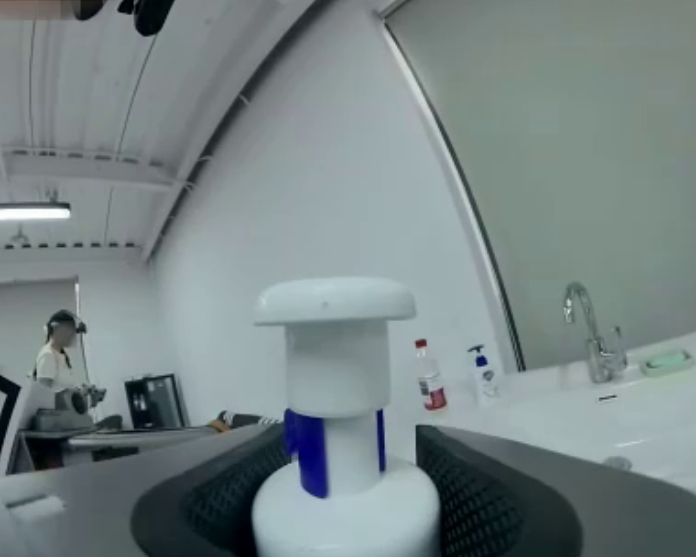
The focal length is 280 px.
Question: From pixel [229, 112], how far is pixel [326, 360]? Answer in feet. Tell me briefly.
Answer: Around 7.2 feet.

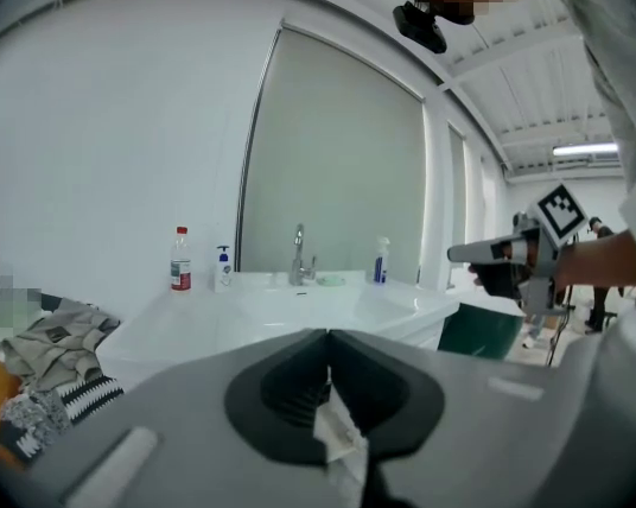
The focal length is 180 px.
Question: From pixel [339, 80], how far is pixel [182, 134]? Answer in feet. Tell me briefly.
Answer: Around 3.6 feet.

